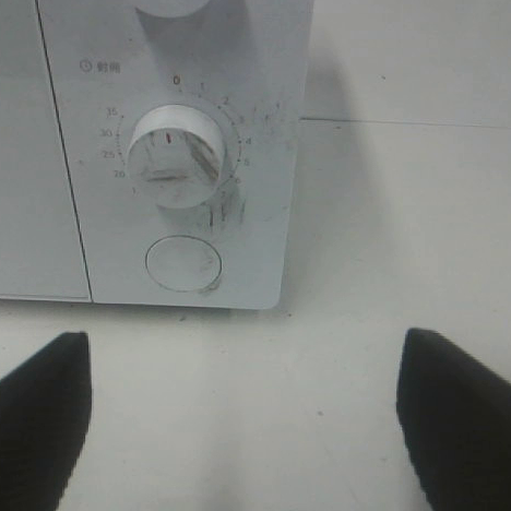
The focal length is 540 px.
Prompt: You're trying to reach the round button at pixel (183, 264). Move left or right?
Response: Left.

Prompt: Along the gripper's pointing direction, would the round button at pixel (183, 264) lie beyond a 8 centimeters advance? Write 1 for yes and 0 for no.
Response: 1

